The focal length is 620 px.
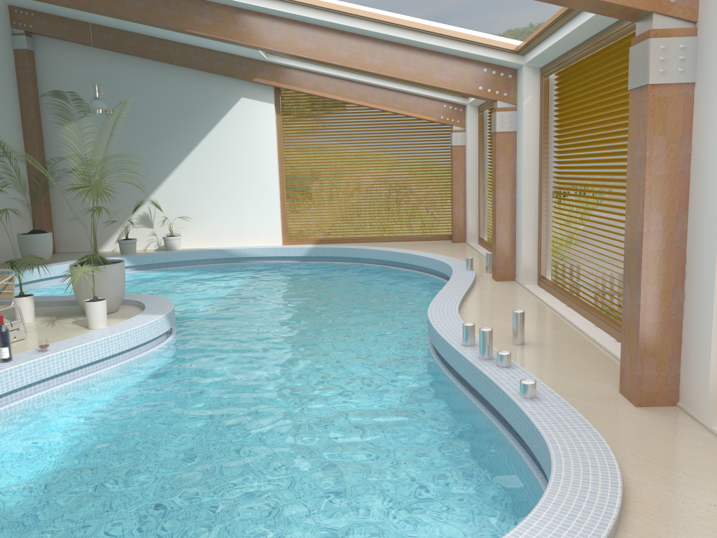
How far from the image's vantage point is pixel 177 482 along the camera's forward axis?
4036 mm

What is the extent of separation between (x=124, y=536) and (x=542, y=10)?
17696 millimetres

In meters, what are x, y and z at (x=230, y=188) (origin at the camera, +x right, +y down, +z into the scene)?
(-3.00, -1.89, 14.49)

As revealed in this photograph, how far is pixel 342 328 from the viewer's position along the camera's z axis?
25.7ft

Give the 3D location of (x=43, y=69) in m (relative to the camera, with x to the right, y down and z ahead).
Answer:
(-7.18, -4.54, 14.16)

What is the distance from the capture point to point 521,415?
13.8ft

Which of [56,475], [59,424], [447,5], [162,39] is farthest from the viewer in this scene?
[447,5]

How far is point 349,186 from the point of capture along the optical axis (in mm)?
23294

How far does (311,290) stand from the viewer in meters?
10.5

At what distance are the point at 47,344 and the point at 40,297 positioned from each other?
324cm

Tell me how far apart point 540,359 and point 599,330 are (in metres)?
1.27

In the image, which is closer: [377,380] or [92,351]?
[377,380]

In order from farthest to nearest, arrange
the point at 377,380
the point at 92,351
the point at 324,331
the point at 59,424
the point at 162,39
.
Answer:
1. the point at 162,39
2. the point at 324,331
3. the point at 92,351
4. the point at 377,380
5. the point at 59,424

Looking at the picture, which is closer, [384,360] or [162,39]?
[384,360]

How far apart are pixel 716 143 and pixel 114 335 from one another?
18.7ft

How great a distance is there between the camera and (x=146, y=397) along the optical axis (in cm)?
561

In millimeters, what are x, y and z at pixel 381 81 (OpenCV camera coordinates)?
(507, -4045, 13410)

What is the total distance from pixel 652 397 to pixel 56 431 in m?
4.50

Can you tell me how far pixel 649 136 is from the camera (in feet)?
13.4

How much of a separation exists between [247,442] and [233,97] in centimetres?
1107

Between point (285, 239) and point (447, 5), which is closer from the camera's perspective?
point (285, 239)

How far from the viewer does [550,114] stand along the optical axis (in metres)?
8.56

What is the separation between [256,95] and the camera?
46.4 feet
